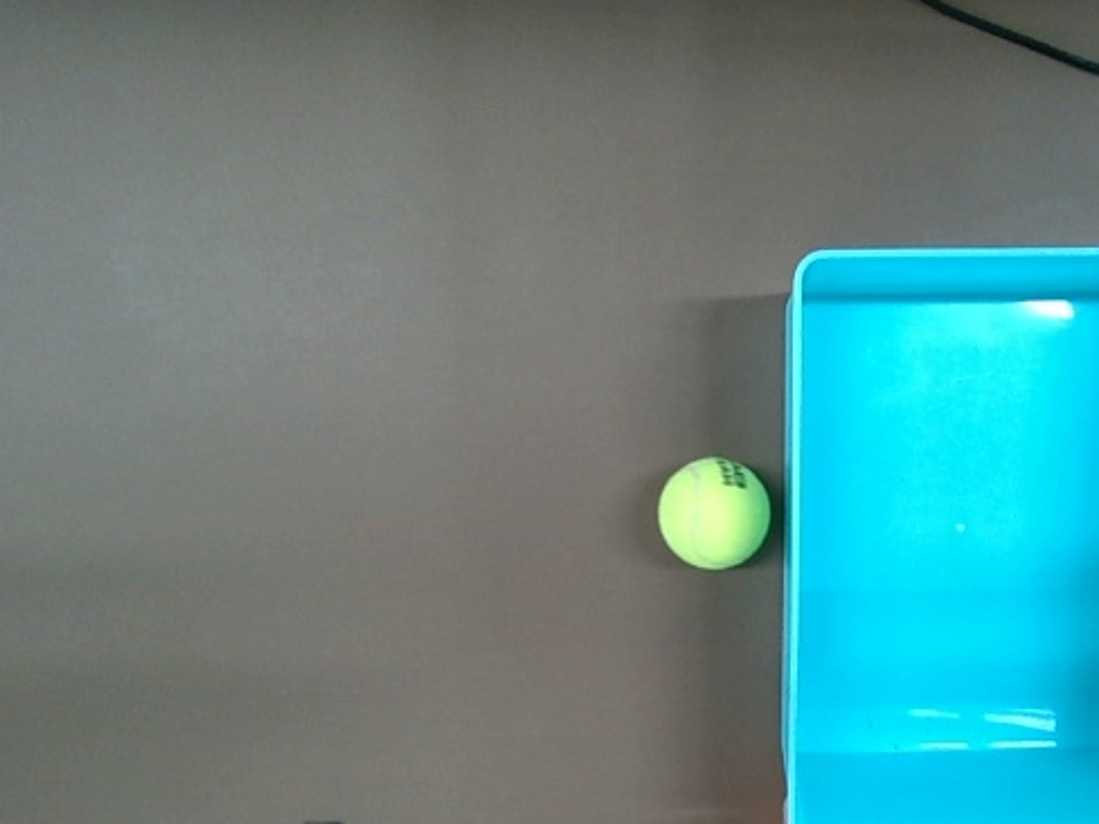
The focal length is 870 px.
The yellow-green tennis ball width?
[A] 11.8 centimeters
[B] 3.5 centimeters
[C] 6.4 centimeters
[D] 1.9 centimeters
C
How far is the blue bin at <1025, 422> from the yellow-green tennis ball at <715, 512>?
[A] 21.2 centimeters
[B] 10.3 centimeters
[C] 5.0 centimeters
A
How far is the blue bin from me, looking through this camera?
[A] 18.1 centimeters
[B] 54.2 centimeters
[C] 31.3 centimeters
B
